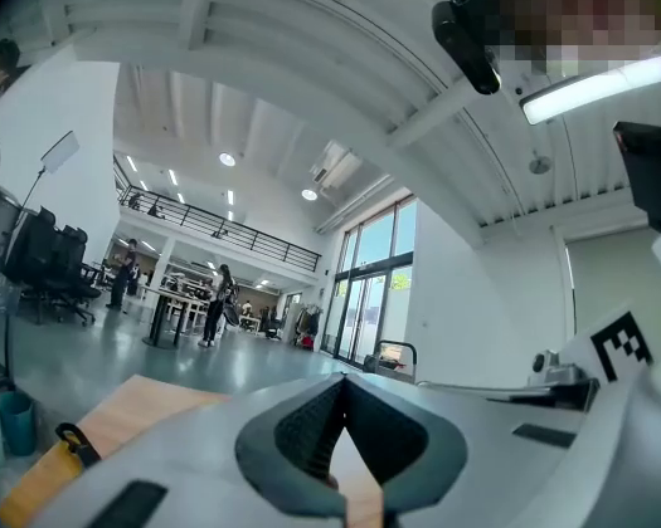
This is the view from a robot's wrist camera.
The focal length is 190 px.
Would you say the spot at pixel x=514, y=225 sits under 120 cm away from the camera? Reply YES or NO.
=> NO.
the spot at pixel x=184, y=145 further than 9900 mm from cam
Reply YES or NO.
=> NO.
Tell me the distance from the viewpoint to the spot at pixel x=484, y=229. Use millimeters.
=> The spot at pixel x=484, y=229 sits about 2422 mm away.
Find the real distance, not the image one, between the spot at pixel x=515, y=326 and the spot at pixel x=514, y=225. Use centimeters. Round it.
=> About 139 cm, straight-line.
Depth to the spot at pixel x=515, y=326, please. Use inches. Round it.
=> I'd say 66 in.
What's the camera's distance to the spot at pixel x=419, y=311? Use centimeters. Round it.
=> Somewhere near 312 cm.
